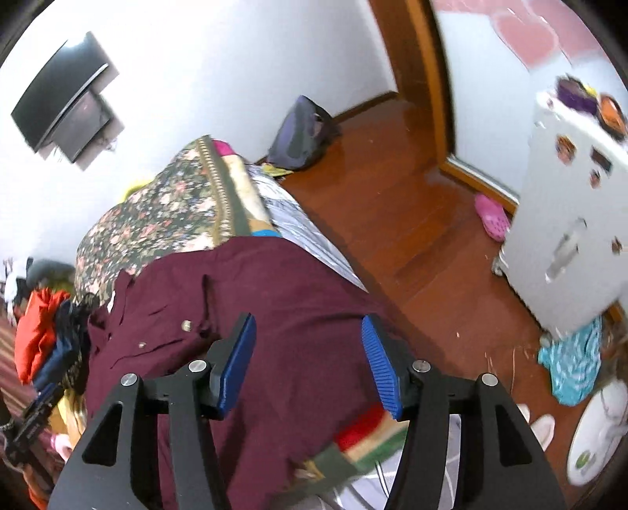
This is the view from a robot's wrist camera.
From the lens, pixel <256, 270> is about 0.291 m away.
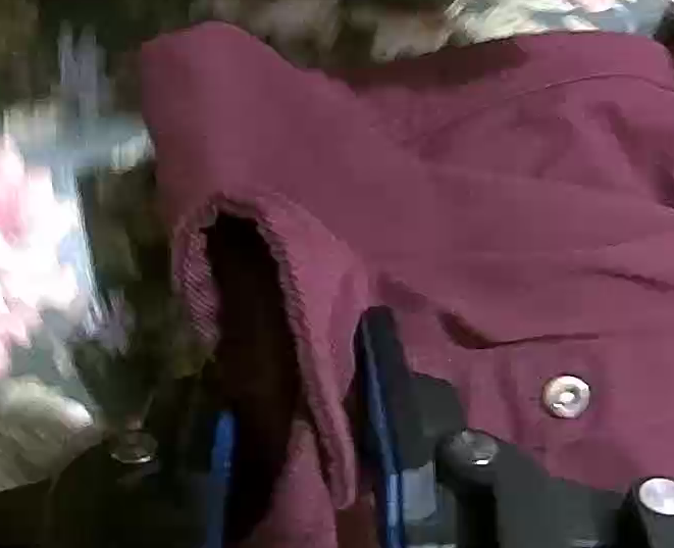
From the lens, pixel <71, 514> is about 0.069 m away.
